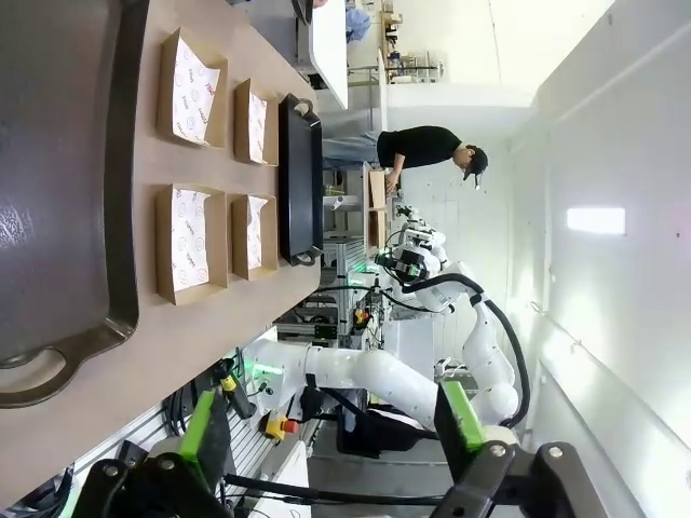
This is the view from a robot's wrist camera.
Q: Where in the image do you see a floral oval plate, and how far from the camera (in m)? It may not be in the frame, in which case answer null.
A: null
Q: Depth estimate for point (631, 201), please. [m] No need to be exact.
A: 2.15 m
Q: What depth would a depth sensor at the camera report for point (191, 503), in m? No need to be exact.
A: 0.08 m
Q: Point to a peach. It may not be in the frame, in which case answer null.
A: null
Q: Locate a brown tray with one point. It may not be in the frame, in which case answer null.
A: (54, 163)
